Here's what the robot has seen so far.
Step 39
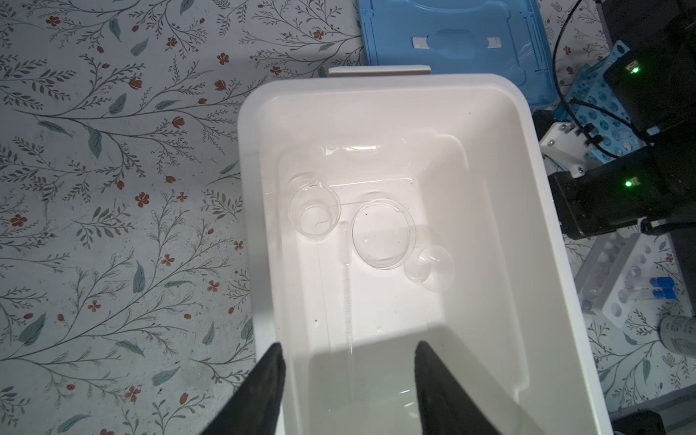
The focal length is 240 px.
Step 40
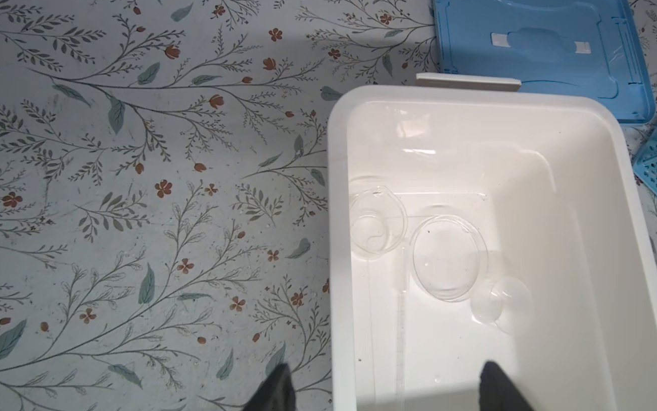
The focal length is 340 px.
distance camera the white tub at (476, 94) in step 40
233 mm
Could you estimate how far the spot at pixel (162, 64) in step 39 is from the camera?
337 mm
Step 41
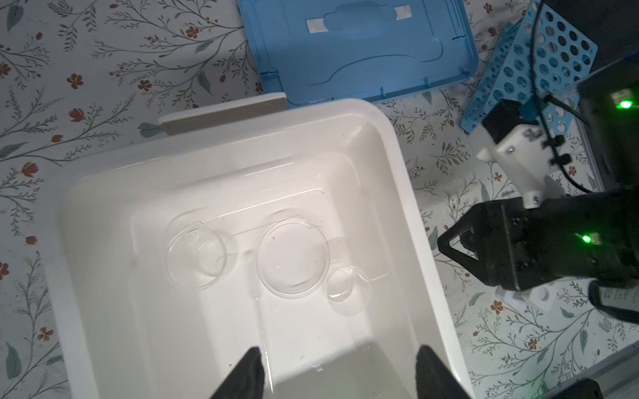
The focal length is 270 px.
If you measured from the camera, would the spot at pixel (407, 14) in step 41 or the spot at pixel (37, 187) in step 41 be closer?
the spot at pixel (37, 187) in step 41
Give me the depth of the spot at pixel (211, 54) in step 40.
419 mm
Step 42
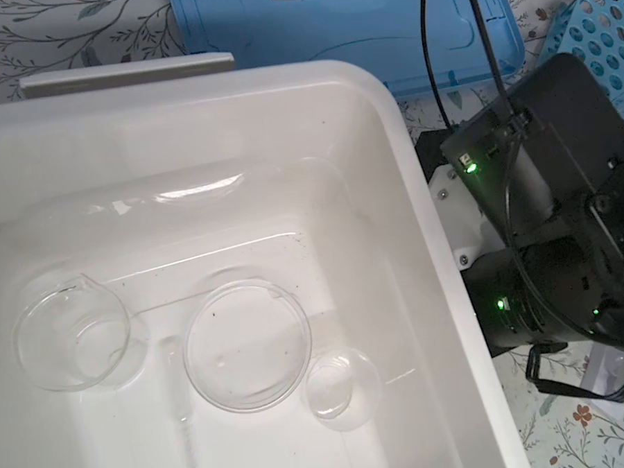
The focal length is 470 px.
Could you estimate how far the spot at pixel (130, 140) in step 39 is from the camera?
316 mm
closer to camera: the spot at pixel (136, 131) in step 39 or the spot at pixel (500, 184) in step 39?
the spot at pixel (500, 184) in step 39
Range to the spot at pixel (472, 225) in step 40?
390 mm
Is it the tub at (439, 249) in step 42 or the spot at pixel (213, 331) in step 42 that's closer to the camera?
the tub at (439, 249) in step 42
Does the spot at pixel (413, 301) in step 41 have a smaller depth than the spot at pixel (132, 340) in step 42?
yes
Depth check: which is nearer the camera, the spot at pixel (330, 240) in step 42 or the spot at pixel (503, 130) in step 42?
the spot at pixel (503, 130) in step 42
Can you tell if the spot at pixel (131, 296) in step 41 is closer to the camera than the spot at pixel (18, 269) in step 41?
yes
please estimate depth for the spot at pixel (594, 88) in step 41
138 mm
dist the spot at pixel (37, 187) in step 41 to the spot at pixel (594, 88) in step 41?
506 mm
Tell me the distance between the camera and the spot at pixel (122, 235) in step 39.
298 mm
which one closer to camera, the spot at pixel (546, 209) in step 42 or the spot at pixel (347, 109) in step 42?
the spot at pixel (546, 209) in step 42
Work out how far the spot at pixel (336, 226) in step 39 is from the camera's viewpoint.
340 mm
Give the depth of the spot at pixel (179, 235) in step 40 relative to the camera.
376 mm
